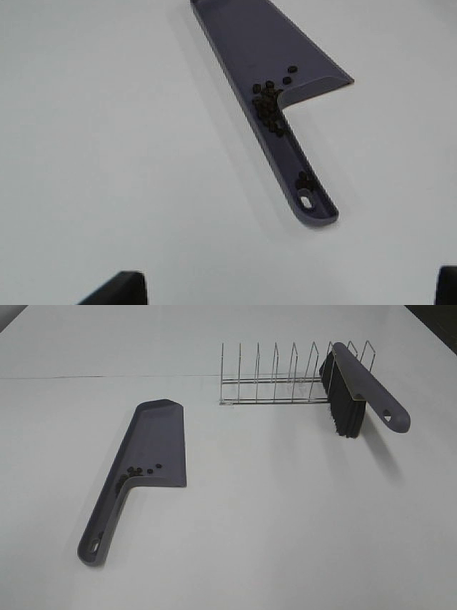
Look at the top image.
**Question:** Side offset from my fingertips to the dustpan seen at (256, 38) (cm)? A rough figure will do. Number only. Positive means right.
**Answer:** -3

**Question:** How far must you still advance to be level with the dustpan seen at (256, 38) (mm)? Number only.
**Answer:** 445

